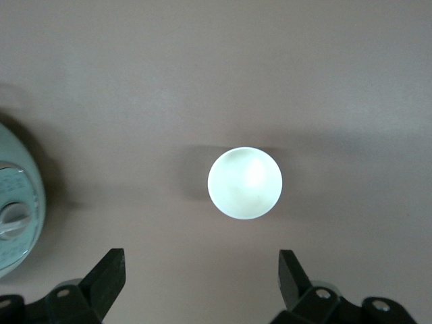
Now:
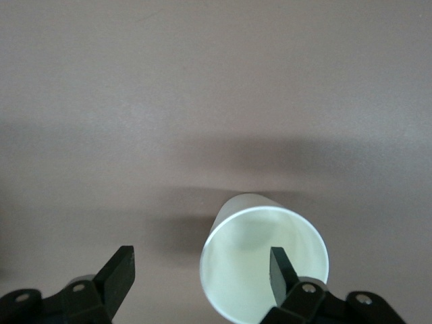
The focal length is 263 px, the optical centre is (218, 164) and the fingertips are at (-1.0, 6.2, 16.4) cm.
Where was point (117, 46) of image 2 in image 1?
[151, 51]
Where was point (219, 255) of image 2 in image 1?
[220, 184]
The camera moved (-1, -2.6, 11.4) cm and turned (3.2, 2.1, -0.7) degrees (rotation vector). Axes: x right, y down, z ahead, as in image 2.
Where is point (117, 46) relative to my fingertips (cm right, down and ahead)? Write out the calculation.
Match in image 1: (151, 51)
Lens distortion: small
Without the rotation = (151, 51) rotated by (-3.2, -2.1, 0.7) degrees = (144, 66)
Shift in x = 144 - 117 = 27 px
Pixels from centre = 144 - 218 = -74 px
Depth = (focal length * move right - pixels from centre * move ahead) / shift = (263 * (-1) - (-74) * 11.4) / 27 = (-263 - (-843.6)) / 27 = 580.6 / 27 = 21.5 cm
Right of the camera: about -8.4 cm
Down from the camera: about -9.8 cm
Offset = (right, down, depth) - fingertips = (-8.4, -9.8, 21.5) - (-1.0, 6.2, 16.4) = (-7.4, -16.0, 5.1) cm
Would closing now pinch that exact spot? no
